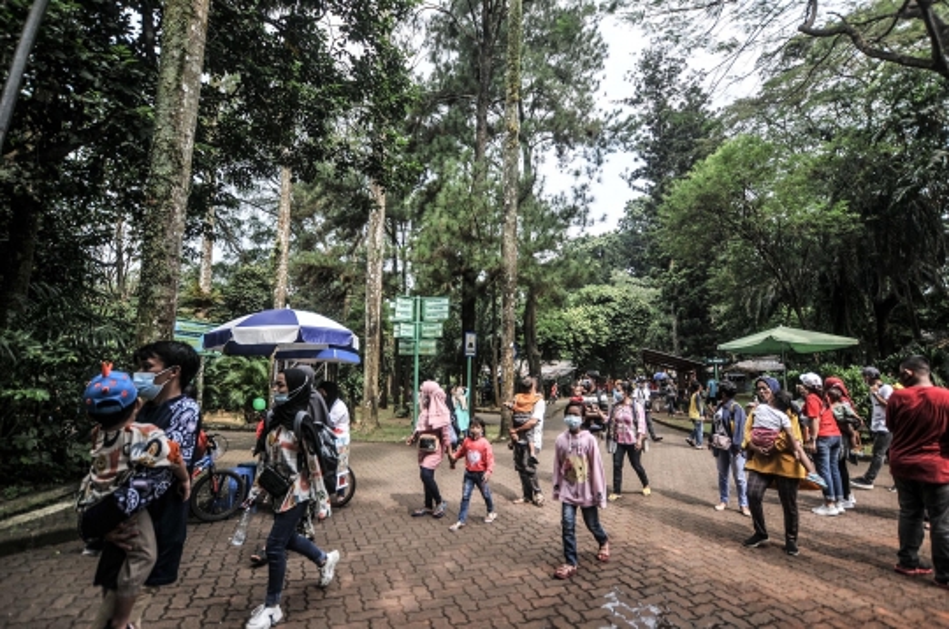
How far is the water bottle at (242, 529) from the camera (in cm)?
362.7
